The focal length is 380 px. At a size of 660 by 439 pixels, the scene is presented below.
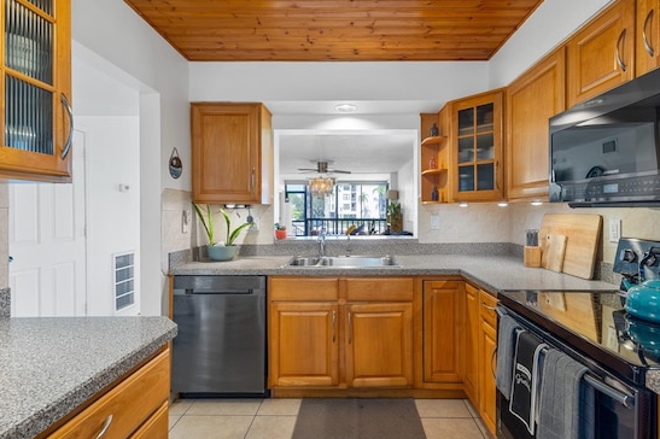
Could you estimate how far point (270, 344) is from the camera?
254cm

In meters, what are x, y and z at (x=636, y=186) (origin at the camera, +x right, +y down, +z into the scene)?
(1.01, -0.11, 1.20)

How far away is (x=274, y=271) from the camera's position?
252 centimetres

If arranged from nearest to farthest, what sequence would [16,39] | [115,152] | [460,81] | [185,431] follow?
1. [16,39]
2. [185,431]
3. [460,81]
4. [115,152]

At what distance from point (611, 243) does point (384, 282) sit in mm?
1274

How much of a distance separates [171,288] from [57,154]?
1523 mm

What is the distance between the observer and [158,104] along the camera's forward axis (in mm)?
2466

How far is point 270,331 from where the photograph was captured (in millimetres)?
2540

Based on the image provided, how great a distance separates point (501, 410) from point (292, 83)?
2.44 meters

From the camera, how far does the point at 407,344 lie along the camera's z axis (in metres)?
2.48

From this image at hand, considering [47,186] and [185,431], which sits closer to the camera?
[185,431]

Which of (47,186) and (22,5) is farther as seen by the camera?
(47,186)

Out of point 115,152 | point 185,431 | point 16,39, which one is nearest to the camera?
point 16,39

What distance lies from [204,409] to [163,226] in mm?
1195

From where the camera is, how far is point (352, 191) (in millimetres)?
11382

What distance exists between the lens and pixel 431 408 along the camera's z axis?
241 centimetres

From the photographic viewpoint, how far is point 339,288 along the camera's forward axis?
98.4 inches

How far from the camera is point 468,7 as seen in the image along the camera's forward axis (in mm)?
2052

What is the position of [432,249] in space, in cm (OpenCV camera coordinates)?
(84, 24, 308)

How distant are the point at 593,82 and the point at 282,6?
1603 mm

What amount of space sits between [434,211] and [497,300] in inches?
53.4

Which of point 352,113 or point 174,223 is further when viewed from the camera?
point 352,113

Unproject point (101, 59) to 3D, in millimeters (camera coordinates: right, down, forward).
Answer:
(-1140, -803, 1956)
